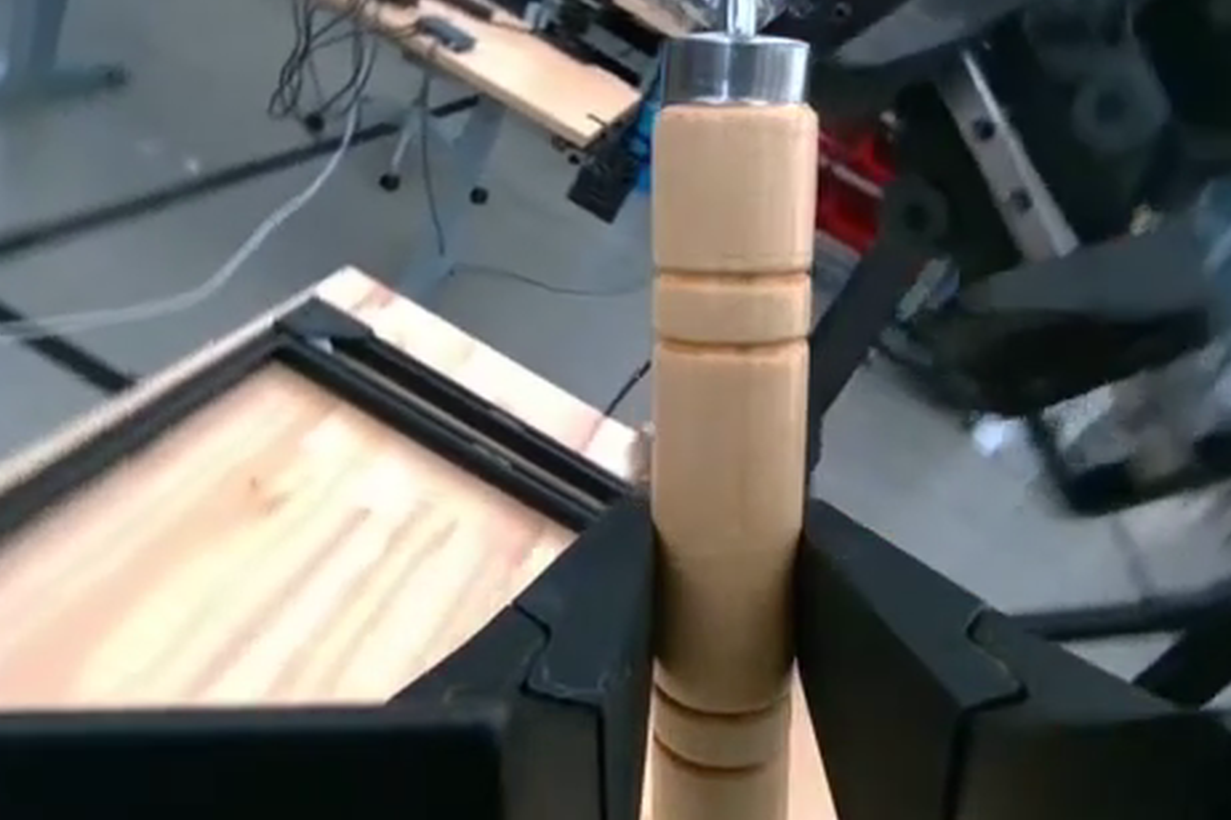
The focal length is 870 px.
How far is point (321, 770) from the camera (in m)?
0.035
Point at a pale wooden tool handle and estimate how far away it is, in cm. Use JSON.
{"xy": [736, 150], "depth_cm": 8.7}
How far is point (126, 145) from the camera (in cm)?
246.2
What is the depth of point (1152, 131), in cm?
20.7
